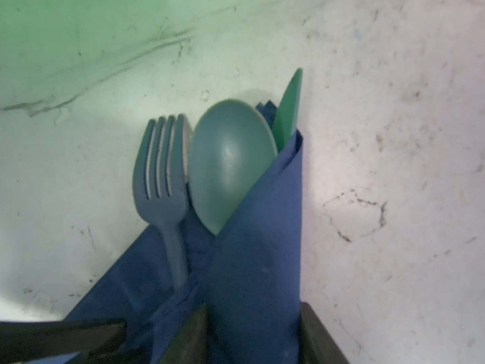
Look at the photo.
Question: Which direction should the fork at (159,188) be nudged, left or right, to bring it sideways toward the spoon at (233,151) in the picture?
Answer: right

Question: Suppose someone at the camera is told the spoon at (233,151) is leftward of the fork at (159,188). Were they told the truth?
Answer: no

